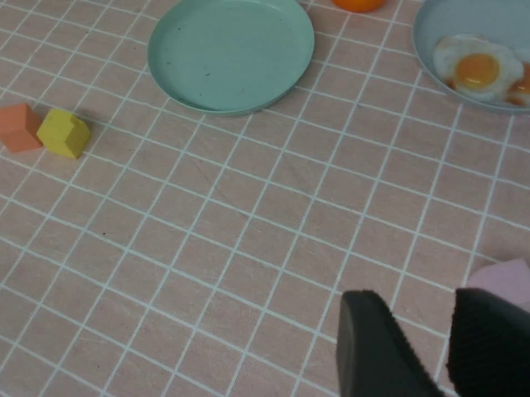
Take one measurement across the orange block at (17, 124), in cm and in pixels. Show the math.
True size ≈ 4.9 cm
Edges: (14, 105), (22, 150)
Size in the image = √((22 - 14)² + (150 - 105)²) = 46 px
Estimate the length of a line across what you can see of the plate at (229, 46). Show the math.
True size ≈ 18.5 cm
Edges: (148, 58), (311, 58)
Size in the image = 311 - 148 = 163 px
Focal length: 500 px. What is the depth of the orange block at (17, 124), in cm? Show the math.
Depth = focal length · true size / size in the image = 500 · 4.9 / 46 = 53.3 cm
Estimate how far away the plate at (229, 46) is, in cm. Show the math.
Depth = focal length · true size / size in the image = 500 · 18.5 / 163 = 56.7 cm
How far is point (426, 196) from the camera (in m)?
0.467
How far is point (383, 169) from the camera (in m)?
0.486
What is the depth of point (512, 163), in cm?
47.0
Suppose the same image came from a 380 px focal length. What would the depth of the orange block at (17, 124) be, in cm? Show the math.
Depth = focal length · true size / size in the image = 380 · 4.9 / 46 = 40.5 cm
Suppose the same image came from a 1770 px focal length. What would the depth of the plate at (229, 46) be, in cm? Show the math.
Depth = focal length · true size / size in the image = 1770 · 18.5 / 163 = 200.9 cm
